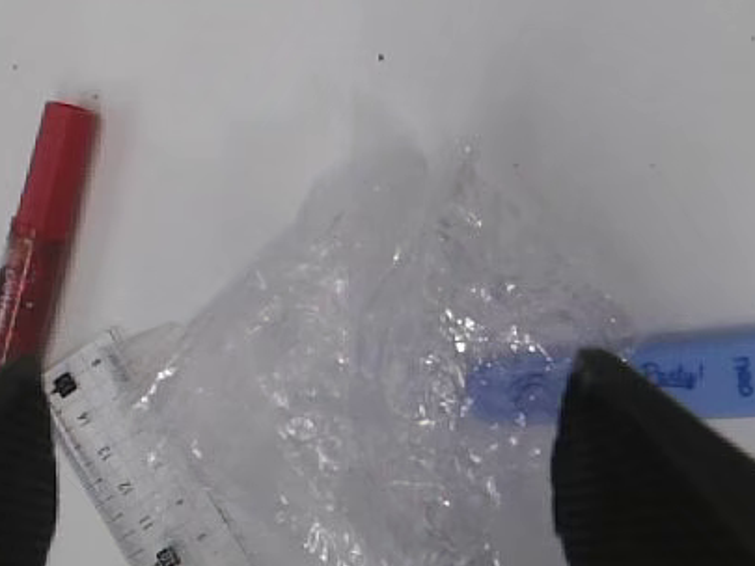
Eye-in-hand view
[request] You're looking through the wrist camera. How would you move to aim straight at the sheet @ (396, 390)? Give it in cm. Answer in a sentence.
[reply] In the plane normal to the approach direction, the tool must move to align with the sheet by 2 cm right and 6 cm down.
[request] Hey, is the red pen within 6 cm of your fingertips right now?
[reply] No
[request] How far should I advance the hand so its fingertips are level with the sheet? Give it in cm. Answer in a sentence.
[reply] The approach depth from the fingertips to the sheet is about 8 cm.
